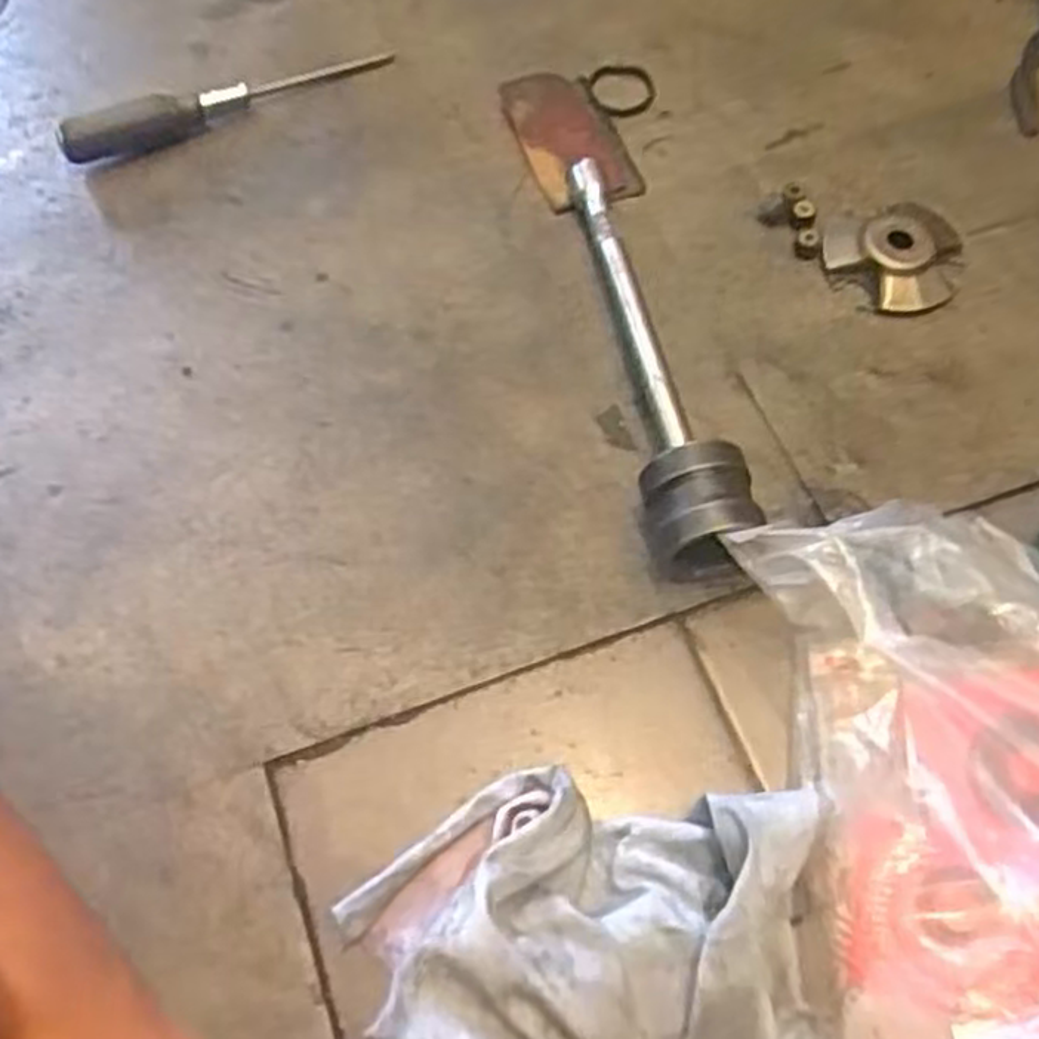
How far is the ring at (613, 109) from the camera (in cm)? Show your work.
Edge pixels: (579, 82), (654, 83)
True size across the line of sight ≈ 4.6 cm
Apparent size = sqrt((654 - 579)^2 + (83 - 82)^2) = 75 px
Focal length ≈ 1060 px
Depth = focal length * true size / apparent size = 1060 * 4.6 / 75 = 65.0 cm
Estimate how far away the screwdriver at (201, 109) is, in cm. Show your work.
Edge pixels: (60, 149), (395, 58)
True size across the line of sight ≈ 21.1 cm
Apparent size = sqrt((395 - 60)^2 + (149 - 58)^2) = 347 px
Depth = focal length * true size / apparent size = 1060 * 21.1 / 347 = 64.5 cm
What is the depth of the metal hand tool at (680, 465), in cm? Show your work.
Edge pixels: (591, 158), (710, 579)
True size across the line of sight ≈ 22.1 cm
Apparent size = sqrt((710 - 591)^2 + (579 - 158)^2) = 437 px
Depth = focal length * true size / apparent size = 1060 * 22.1 / 437 = 53.6 cm
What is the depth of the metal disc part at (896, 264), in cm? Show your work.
Edge pixels: (820, 251), (960, 251)
True size across the line of sight ≈ 7.7 cm
Apparent size = 960 - 820 = 140 px
Depth = focal length * true size / apparent size = 1060 * 7.7 / 140 = 58.3 cm
